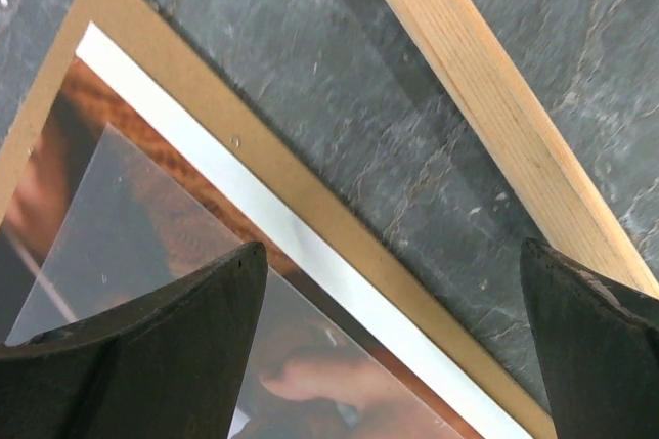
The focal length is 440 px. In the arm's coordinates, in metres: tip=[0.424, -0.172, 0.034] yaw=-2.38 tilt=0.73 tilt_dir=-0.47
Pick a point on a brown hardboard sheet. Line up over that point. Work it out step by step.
Brown hardboard sheet: at (107, 3)
Spot straight below the gripper: (406, 234)
Offset right in the image ≈ -0.122 m
Offset up in the image ≈ 0.090 m
Image right, in the arm's axes = (cos(yaw), sin(yaw)) = (cos(-2.38), sin(-2.38)) = (-0.724, -0.690)
Image up, in the arm's axes = (-sin(yaw), cos(yaw)) = (0.690, -0.724)
Move = offset right · image right + offset up · image up = -0.122 · (-0.724, -0.690) + 0.090 · (0.690, -0.724) = (0.150, 0.019) m
New position = tip + move = (0.424, -0.172) + (0.150, 0.019) = (0.574, -0.153) m
Length of the move = √(0.150² + 0.019²) = 0.151 m
Lined up already (within 0.02 m)? 0.151 ≥ 0.02, so no
